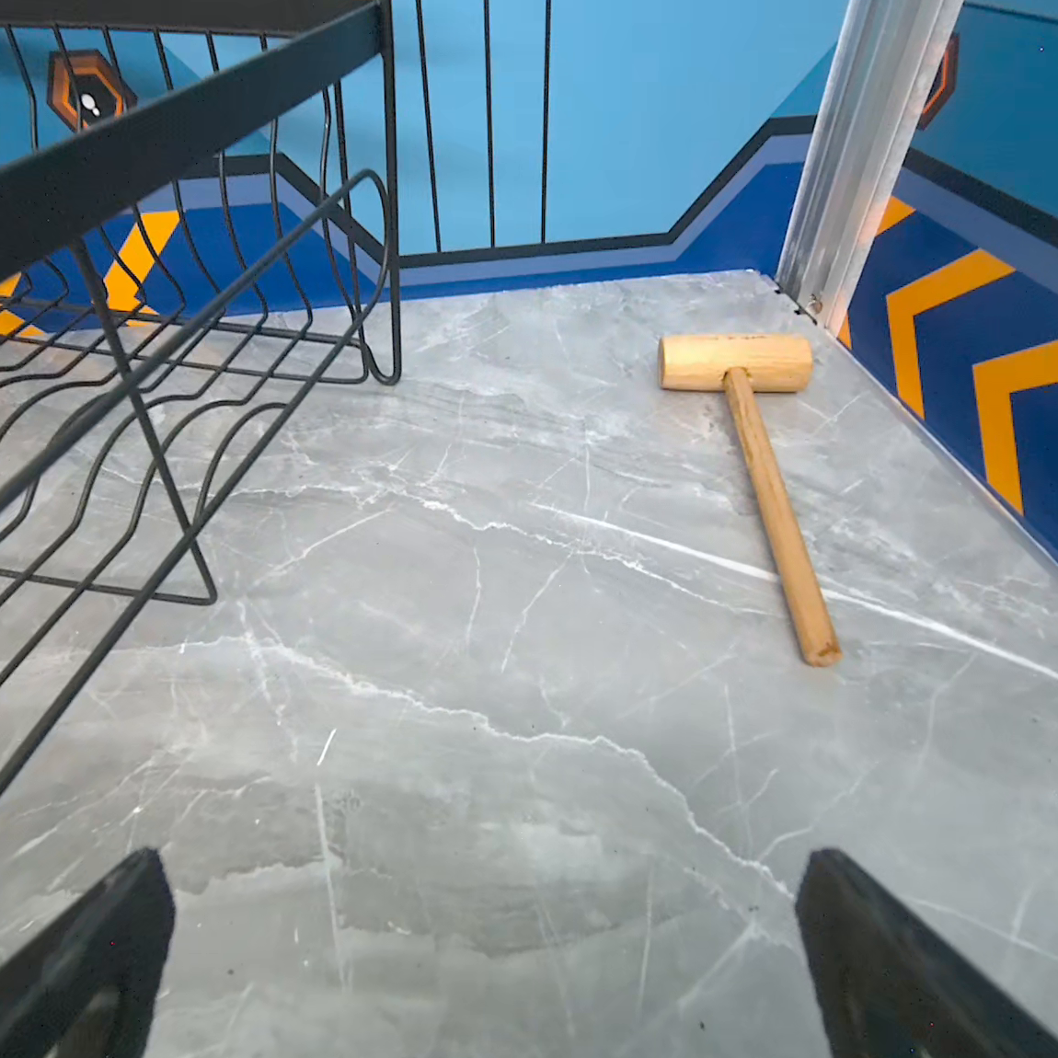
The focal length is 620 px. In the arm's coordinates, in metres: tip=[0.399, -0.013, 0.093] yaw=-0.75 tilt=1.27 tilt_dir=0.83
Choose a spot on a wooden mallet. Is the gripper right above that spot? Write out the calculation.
Wooden mallet: pixel (766, 452)
Spot straight below the gripper: (496, 1009)
Gap right in the image ≈ 0.122 m
Gap up in the image ≈ 0.183 m
Image right, in the arm's axes = (cos(yaw), sin(yaw)) = (cos(-0.75), sin(-0.75)) = (0.732, -0.682)
Image up, in the arm's axes = (-sin(yaw), cos(yaw)) = (0.682, 0.732)
Move = gap right · image right + gap up · image up = 0.122 · (0.732, -0.682) + 0.183 · (0.682, 0.732) = (0.214, 0.051) m
Target = tip + move = (0.399, -0.013) + (0.214, 0.051) = (0.613, 0.038) m
Length of the move = √(0.214² + 0.051²) = 0.220 m
Lined up (within 0.02 m)? 0.220 ≥ 0.02, so no
